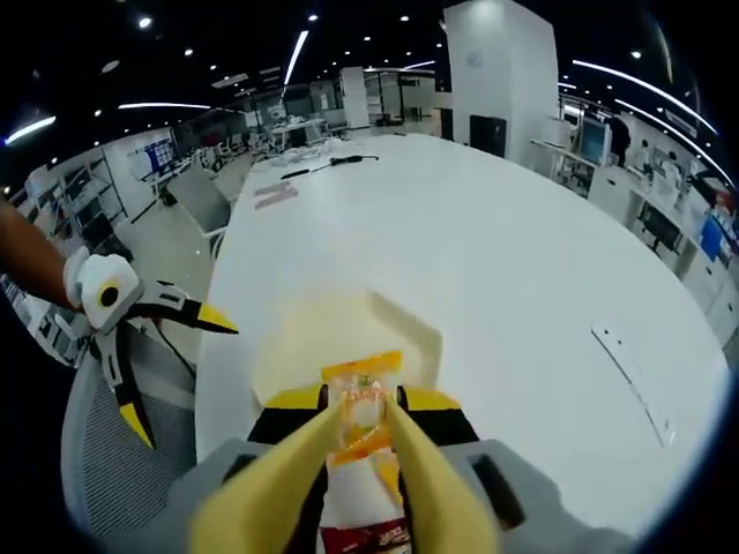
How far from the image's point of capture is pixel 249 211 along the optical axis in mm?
680

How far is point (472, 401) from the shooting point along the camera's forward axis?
0.223 meters

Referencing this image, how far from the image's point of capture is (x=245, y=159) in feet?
17.011

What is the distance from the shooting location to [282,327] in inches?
11.54

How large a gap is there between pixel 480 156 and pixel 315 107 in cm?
595.4

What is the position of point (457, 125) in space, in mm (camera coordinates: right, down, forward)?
(1206, -2022, 2546)

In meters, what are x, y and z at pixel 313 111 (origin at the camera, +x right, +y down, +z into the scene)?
(-1.353, -4.404, 5.149)

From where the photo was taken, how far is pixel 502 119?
184.8cm

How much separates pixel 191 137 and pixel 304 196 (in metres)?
7.110

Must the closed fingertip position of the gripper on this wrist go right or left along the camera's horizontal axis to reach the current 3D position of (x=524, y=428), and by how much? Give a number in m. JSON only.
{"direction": "right", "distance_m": 0.160}

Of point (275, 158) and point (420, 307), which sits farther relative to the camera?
point (275, 158)

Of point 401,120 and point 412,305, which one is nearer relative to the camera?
point 412,305

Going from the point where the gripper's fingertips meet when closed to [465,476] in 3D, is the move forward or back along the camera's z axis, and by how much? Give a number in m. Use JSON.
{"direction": "back", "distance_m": 0.083}

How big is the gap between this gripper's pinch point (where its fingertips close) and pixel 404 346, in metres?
0.159

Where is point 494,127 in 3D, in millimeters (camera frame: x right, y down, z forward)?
(1342, -1583, 1898)

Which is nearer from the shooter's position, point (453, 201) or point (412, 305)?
point (412, 305)

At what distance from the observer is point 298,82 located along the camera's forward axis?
4.636 meters

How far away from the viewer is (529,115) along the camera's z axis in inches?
69.34

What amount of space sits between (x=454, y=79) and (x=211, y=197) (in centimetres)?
309.1

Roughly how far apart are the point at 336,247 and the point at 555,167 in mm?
2980

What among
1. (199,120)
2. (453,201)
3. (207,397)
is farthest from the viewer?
(199,120)

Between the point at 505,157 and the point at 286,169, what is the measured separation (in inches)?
93.64

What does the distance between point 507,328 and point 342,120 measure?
6.384 meters

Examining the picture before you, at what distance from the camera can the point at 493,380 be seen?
23.6 centimetres

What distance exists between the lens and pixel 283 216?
2.004ft

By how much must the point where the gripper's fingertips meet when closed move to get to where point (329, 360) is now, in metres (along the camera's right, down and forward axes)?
(-0.054, 0.042, 0.151)

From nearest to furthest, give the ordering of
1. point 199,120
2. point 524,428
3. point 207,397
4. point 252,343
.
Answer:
point 524,428
point 207,397
point 252,343
point 199,120
